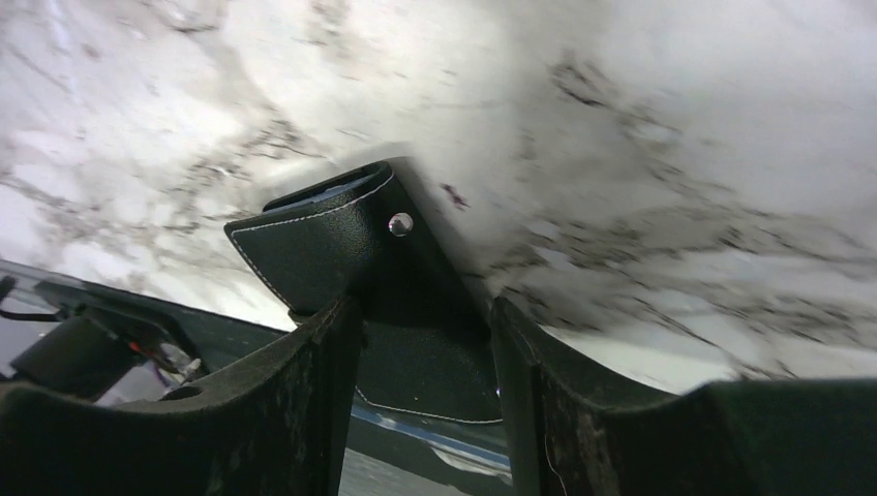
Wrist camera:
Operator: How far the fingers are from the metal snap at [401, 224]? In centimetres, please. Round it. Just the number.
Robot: 3
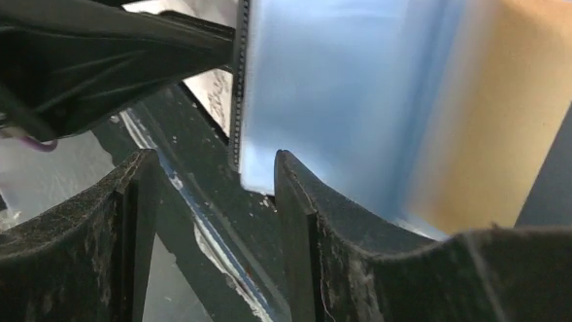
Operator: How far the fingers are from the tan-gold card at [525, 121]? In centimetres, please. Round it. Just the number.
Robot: 10
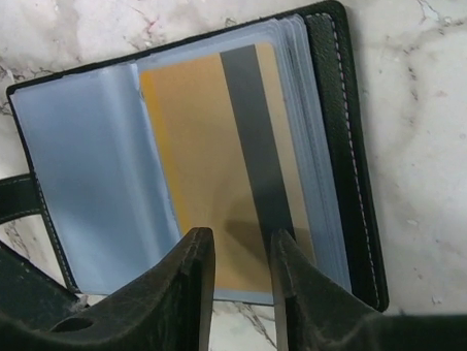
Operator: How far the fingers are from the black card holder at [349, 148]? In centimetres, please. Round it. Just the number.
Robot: 5
